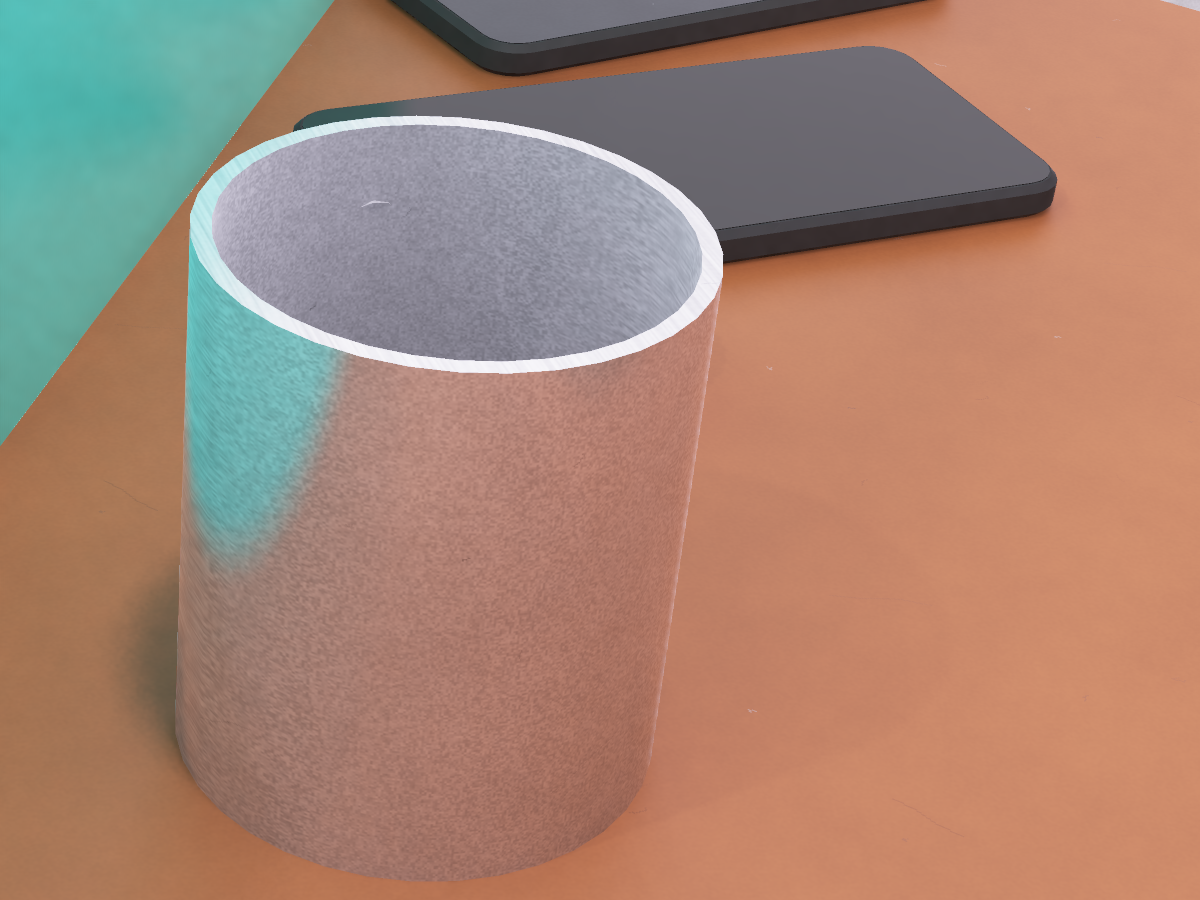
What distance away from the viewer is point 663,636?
40.8 centimetres

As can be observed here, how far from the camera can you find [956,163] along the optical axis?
0.604m

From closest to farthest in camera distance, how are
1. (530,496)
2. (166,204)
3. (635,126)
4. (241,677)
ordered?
(530,496), (241,677), (166,204), (635,126)

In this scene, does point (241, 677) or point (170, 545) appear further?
point (170, 545)

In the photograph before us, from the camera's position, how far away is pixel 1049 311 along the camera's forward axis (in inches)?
22.38

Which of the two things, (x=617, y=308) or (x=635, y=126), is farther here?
(x=635, y=126)

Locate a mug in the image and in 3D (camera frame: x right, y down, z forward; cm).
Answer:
(432, 506), at (-2.2, 0.8, 36.5)

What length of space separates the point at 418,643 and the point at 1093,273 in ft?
0.833

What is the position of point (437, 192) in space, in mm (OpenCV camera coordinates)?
(-25, -39, 420)

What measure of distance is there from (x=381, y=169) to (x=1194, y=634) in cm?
16.6

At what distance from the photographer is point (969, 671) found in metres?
0.459

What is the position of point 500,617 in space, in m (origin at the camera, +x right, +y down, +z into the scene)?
(-0.014, 0.023, 0.376)

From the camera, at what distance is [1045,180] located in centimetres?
60.2

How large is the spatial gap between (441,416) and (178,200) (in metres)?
0.223

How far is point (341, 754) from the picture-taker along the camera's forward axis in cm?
38.9

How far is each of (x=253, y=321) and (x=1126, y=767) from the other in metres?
0.167

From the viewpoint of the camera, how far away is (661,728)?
17.20 inches

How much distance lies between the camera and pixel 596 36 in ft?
2.112
